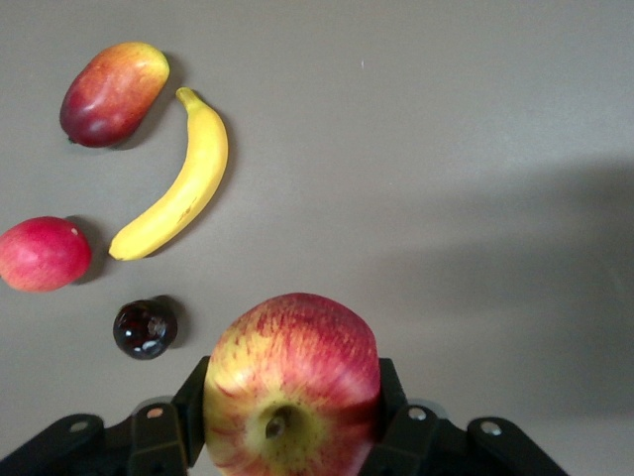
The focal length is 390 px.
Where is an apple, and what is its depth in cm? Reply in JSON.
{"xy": [293, 376], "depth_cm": 12.0}
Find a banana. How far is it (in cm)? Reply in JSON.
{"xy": [163, 220], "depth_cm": 37.7}
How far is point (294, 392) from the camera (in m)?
0.121
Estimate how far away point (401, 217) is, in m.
0.403
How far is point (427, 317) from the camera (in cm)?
41.3
